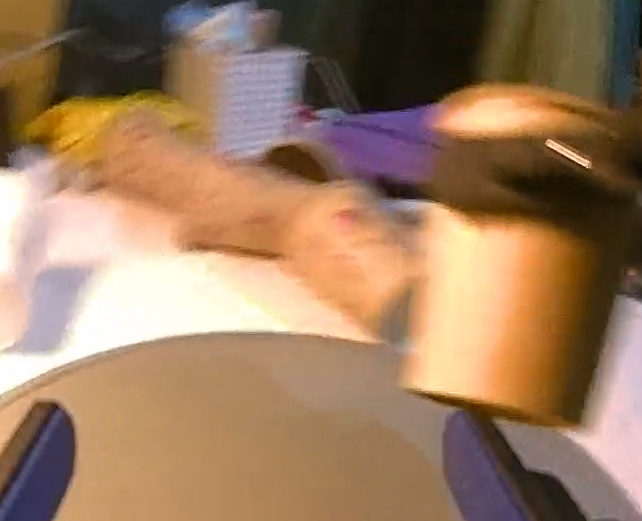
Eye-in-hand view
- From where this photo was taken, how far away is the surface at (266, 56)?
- Approximately 56.1 centimetres.
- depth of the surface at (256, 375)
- Approximately 30.7 centimetres.
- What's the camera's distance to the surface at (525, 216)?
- Approximately 14.3 centimetres.
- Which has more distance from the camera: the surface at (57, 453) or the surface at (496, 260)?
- The surface at (496, 260).
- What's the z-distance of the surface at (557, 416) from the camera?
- Approximately 14.6 centimetres.
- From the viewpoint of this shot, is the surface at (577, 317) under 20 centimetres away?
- Yes.
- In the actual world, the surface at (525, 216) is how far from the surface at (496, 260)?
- Approximately 1.3 centimetres.
